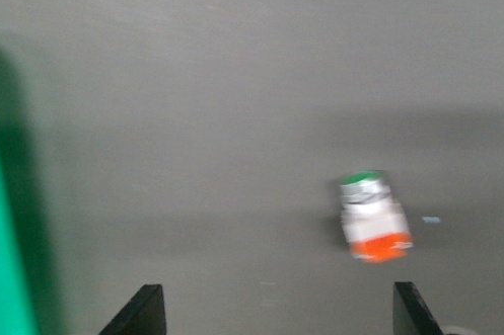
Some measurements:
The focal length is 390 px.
In this image, is the green tray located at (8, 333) less than 700 mm from the tips of the fingers? Yes.
